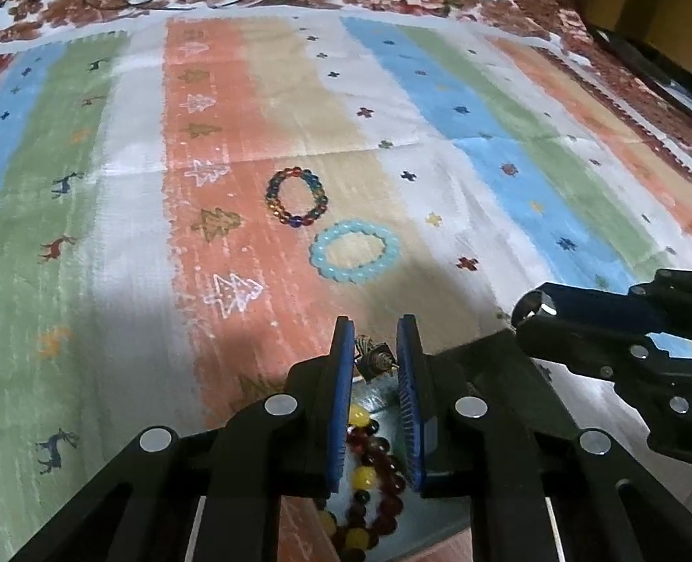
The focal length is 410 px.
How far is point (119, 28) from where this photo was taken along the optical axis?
0.509 metres

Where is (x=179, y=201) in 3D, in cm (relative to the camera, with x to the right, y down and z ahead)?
(-14.5, -6.5, 32.6)

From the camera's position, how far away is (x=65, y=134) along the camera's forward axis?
348 mm

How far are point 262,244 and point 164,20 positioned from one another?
0.521 meters

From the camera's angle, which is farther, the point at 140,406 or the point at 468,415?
the point at 140,406

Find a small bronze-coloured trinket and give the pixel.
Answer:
(370, 361)

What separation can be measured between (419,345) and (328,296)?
0.659 ft

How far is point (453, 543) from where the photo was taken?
7.82 inches

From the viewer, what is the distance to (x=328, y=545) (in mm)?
192

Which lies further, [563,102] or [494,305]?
[563,102]

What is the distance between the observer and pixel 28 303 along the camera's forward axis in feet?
0.783

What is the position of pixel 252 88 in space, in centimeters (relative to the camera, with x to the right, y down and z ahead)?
(-12.0, -23.6, 45.4)

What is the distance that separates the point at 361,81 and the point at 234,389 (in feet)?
1.439

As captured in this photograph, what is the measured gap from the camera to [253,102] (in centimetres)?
43.5

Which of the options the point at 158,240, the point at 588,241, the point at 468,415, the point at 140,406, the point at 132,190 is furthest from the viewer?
the point at 588,241

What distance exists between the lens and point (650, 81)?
2.706 ft

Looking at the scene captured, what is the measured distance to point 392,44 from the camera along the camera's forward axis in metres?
0.612

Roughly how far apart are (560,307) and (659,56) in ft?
4.445

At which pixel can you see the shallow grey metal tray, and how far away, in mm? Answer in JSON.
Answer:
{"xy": [436, 517], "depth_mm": 213}
